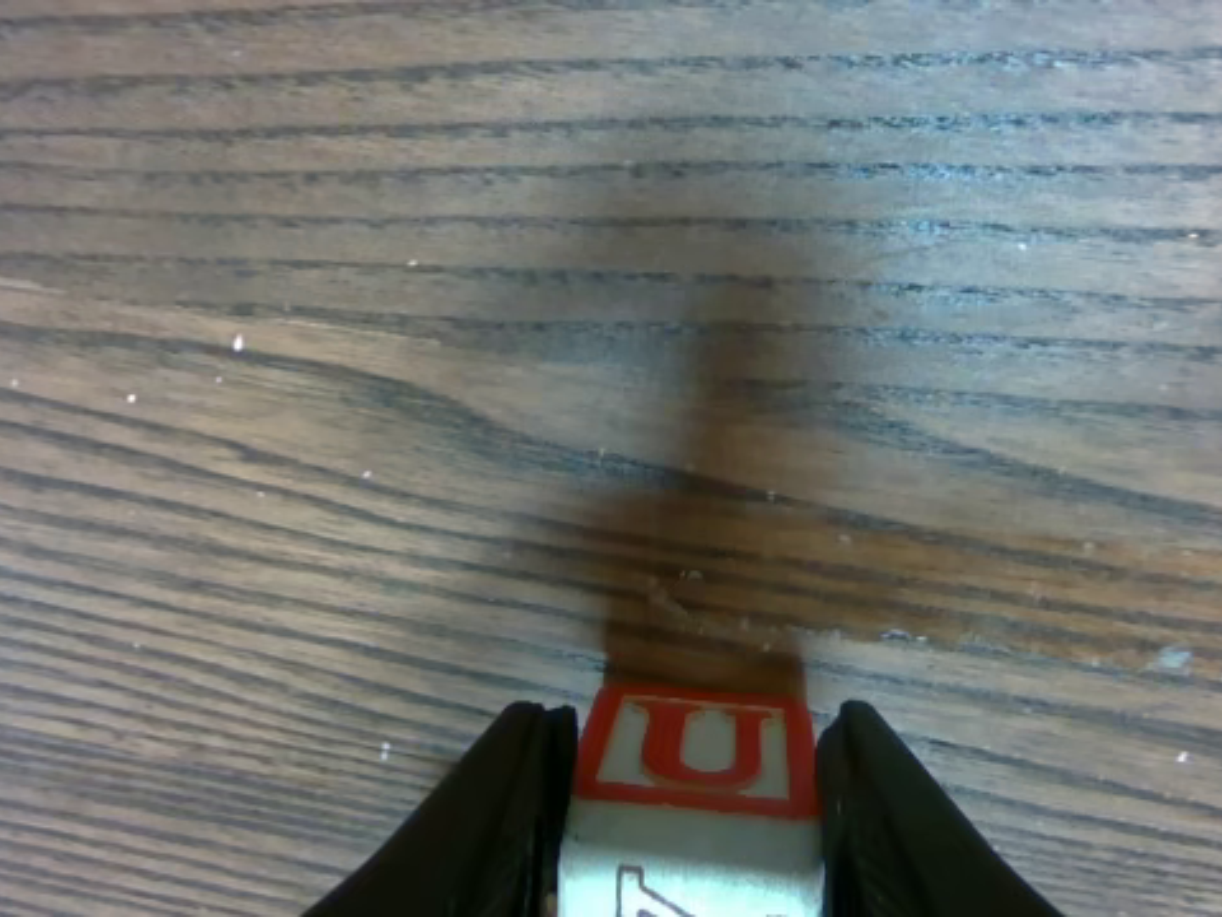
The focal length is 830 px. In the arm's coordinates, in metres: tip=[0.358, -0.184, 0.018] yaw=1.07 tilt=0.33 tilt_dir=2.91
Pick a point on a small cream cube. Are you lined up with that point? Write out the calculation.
Small cream cube: at (696, 747)
Going straight down, the gripper lands at: (659, 753)
Offset right in the image ≈ 0.004 m
Offset up in the image ≈ 0.000 m
Image right, in the arm's axes = (cos(yaw), sin(yaw)) = (cos(1.07), sin(1.07)) = (0.480, 0.877)
Image up, in the arm's axes = (-sin(yaw), cos(yaw)) = (-0.877, 0.480)
Move = offset right × image right + offset up × image up = 0.004 × (0.480, 0.877) + 0.000 × (-0.877, 0.480) = (0.002, 0.004) m
Target = tip + move = (0.358, -0.184) + (0.002, 0.004) = (0.360, -0.180) m
Distance to move = √(0.002² + 0.004²) = 0.004 m
Lined up (within 0.02 m)? 0.004 < 0.02, so yes
